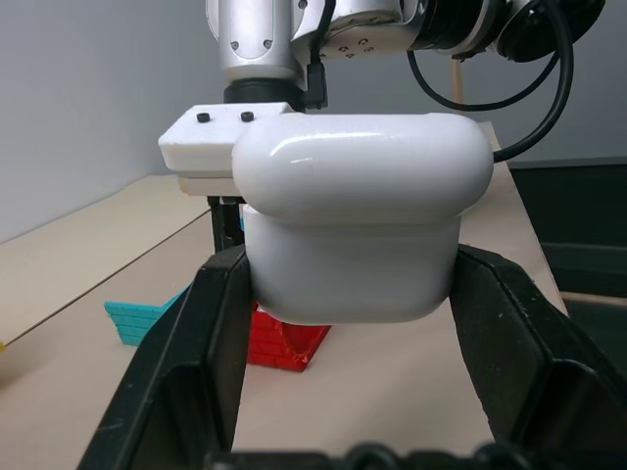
what is distance of the spot at pixel (x=430, y=273) to the camera
No need to be exact. -> ~0.09 m
what is distance of the spot at pixel (x=380, y=253) to the camera
No need to be exact. -> ~0.08 m
what is distance of the white case near (x=362, y=220) to the camera
No need to be exact. -> ~0.08 m
what is distance of the spot at pixel (x=120, y=281) to the camera
No need to be exact. -> ~0.37 m
what is distance of the spot at pixel (x=564, y=75) to the camera
No need to be exact. -> ~0.20 m
